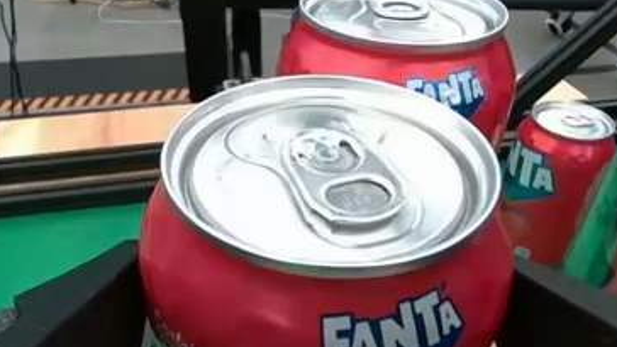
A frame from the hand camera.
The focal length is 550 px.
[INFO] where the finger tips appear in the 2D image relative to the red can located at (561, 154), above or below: below
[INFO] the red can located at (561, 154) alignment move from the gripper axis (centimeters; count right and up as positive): (19.3, -5.8)
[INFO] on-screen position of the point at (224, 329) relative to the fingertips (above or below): below
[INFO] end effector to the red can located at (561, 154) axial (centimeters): 26.6
